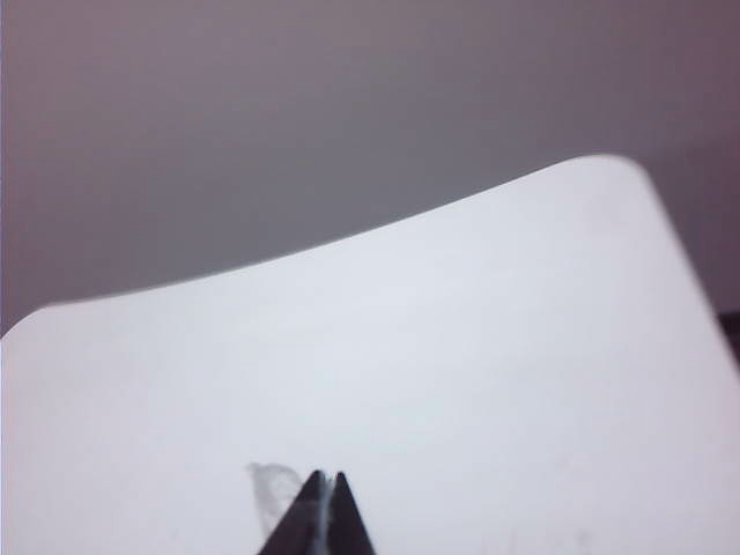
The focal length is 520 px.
Depth comparison between the white table at (463, 347) and pixel (226, 220): which is farther? Tell me briefly. Answer: pixel (226, 220)
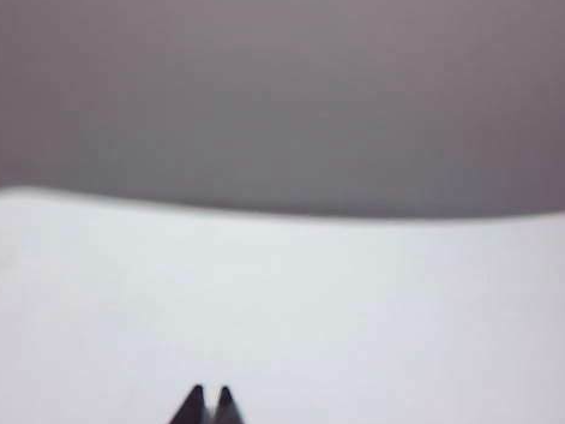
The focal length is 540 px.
Depth comparison between pixel (16, 76) and the table at (348, 308): which is farther? Tell me briefly. Answer: pixel (16, 76)
